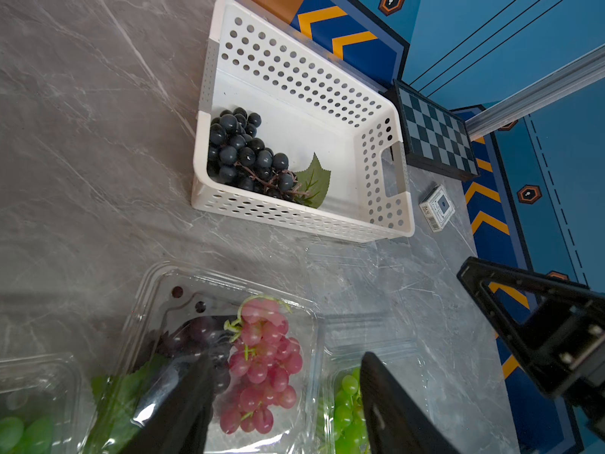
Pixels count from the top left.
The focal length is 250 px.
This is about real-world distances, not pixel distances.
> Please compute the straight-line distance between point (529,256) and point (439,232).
about 0.244 metres
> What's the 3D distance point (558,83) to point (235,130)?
about 0.758 metres
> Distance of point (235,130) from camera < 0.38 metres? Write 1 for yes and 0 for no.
1
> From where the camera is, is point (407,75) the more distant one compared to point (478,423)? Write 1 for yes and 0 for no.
1
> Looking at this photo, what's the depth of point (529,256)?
about 0.616 metres
